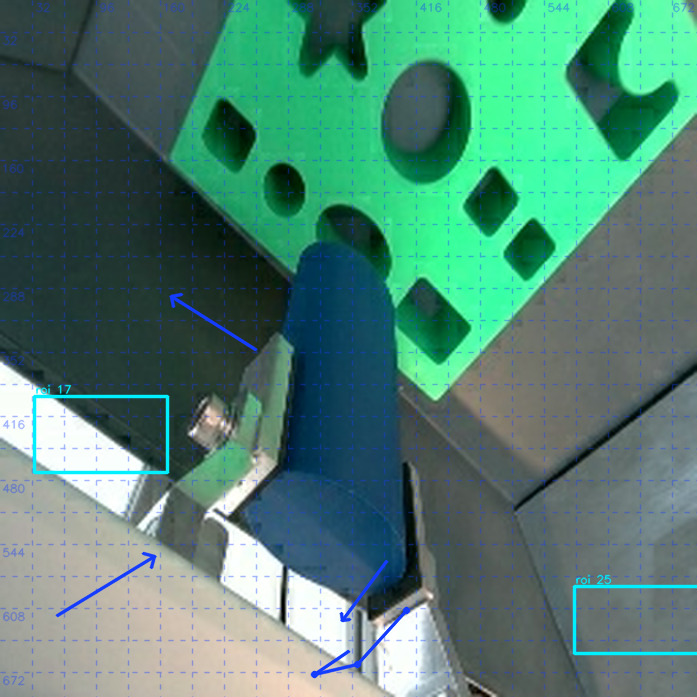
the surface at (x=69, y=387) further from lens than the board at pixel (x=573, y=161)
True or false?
False.
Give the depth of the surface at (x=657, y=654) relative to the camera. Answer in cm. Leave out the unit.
40.1
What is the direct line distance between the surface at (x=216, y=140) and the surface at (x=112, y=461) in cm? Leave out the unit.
17.8
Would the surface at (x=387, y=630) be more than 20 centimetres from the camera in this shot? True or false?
False.
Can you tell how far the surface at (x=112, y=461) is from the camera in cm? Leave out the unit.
29.1
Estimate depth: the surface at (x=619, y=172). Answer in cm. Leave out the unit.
26.0
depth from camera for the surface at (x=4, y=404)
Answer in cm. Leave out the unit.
25.8
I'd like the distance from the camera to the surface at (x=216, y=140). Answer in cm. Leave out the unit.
26.8
